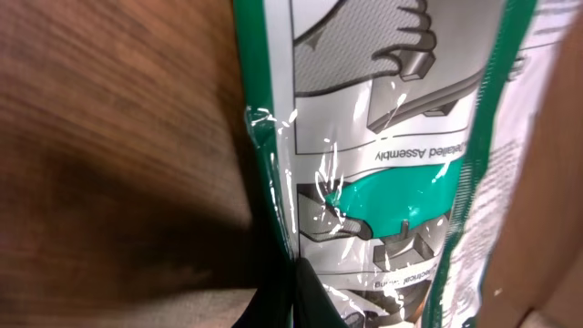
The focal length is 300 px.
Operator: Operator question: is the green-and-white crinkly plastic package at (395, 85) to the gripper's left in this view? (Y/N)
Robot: N
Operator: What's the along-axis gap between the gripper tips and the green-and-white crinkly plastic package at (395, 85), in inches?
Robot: About 0.7 in
